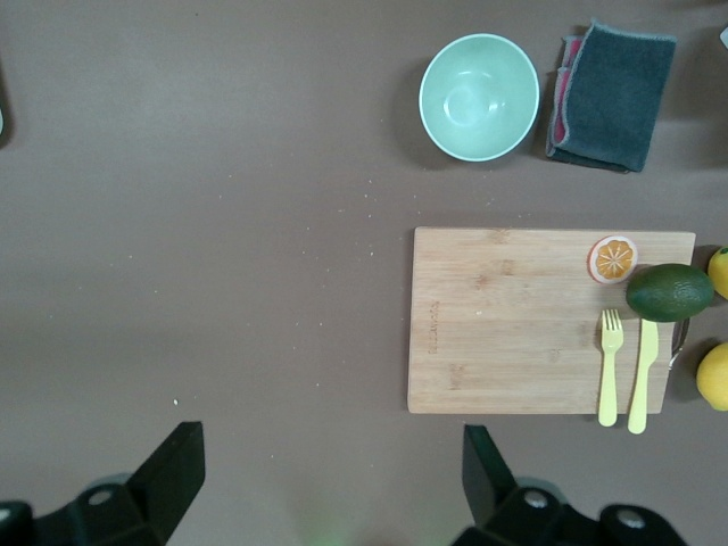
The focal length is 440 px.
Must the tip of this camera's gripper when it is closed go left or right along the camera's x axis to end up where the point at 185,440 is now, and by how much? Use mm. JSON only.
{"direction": "left", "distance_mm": 45}

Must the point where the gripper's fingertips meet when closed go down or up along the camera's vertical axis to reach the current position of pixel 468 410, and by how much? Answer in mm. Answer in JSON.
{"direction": "down", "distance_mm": 113}

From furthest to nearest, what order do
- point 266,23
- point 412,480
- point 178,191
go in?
point 412,480 > point 178,191 > point 266,23

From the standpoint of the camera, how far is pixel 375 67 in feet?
1.565

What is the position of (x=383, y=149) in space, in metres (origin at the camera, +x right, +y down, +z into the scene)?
(0.019, -0.142, 0.498)

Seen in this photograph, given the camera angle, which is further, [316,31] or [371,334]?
[371,334]

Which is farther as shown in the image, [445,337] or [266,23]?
[445,337]

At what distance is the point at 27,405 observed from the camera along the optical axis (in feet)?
1.886

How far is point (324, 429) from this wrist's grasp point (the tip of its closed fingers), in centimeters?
44.9

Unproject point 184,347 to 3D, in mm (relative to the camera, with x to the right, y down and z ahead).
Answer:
(-231, 92, 556)

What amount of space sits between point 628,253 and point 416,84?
31.0 centimetres

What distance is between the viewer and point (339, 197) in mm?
511

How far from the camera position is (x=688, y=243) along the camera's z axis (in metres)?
0.509

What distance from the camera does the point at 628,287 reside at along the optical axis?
1.654ft

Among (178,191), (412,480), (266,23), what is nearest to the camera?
(266,23)

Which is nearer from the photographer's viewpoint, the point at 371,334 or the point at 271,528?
the point at 371,334

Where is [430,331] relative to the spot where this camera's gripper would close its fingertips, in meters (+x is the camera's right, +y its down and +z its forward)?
(0.088, 0.009, 0.372)

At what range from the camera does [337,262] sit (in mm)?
530

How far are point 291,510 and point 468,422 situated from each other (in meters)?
0.279

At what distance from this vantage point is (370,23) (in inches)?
18.36

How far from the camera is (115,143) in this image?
1.623 ft

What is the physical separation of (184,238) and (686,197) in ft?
1.945

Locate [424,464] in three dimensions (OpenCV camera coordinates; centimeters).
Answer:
(7.9, 26.0, 59.9)

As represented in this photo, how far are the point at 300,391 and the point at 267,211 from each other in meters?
0.236

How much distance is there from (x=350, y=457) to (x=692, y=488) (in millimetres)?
478

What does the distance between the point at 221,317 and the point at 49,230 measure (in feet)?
0.739

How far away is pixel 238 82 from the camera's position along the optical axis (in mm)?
480
